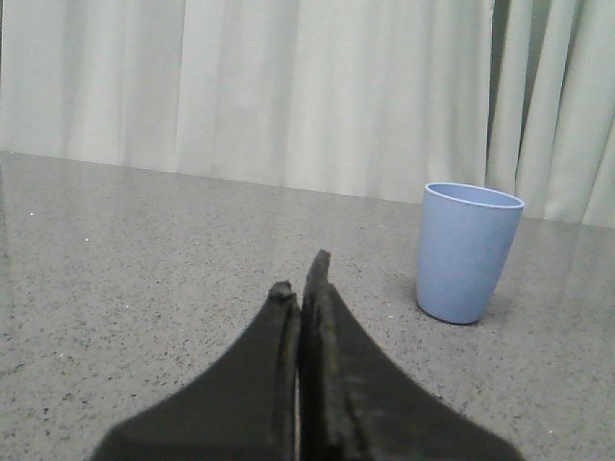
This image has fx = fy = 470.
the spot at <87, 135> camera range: 782 mm.
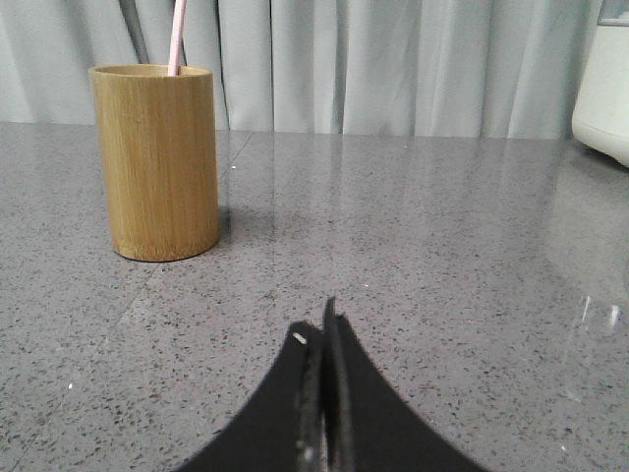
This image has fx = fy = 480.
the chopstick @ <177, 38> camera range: 360 mm.
